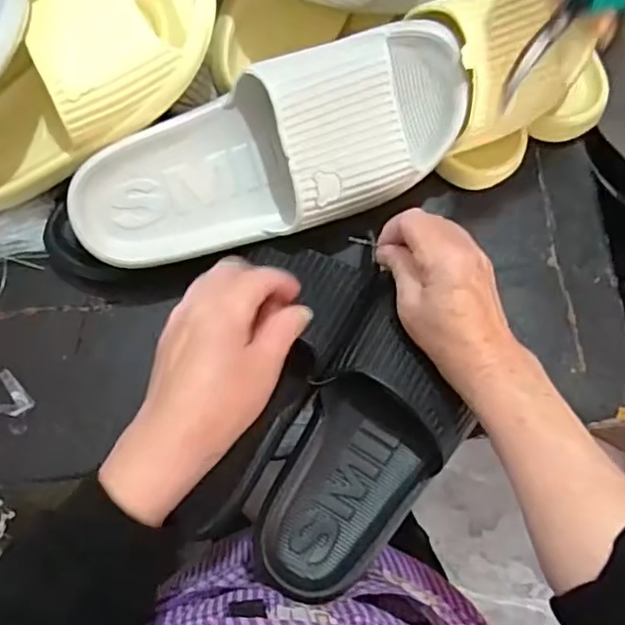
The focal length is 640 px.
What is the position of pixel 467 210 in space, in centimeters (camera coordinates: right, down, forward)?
(12.4, -8.3, 52.8)

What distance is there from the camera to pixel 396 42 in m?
0.438

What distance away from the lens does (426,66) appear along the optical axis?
1.445 feet

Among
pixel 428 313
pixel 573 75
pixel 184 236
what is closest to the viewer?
pixel 428 313

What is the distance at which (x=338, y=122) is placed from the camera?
41.9cm

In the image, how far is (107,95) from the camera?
1.343 ft

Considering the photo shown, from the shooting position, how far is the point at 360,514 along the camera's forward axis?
1.513 ft

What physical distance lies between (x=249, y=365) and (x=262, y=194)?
0.570ft

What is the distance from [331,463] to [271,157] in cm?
22.6

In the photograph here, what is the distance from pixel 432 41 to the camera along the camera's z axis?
0.433 m

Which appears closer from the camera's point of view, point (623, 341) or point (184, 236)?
point (184, 236)

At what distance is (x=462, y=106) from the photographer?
44.6cm

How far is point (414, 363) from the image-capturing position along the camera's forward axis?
0.436 m

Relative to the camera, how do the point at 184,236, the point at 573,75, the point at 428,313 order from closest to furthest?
1. the point at 428,313
2. the point at 184,236
3. the point at 573,75

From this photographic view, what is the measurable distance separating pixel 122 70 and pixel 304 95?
0.386 ft

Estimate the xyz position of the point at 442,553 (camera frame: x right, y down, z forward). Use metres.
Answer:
(0.272, 0.508, 1.357)

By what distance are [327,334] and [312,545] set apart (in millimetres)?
153

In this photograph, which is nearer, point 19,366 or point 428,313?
point 428,313

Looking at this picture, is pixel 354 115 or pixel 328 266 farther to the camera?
pixel 328 266

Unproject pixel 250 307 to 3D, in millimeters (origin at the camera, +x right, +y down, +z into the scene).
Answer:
(-33, -3, 341)

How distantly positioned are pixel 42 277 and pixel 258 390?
0.261 metres

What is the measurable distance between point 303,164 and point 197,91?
0.115 m

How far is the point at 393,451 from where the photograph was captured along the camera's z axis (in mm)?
469
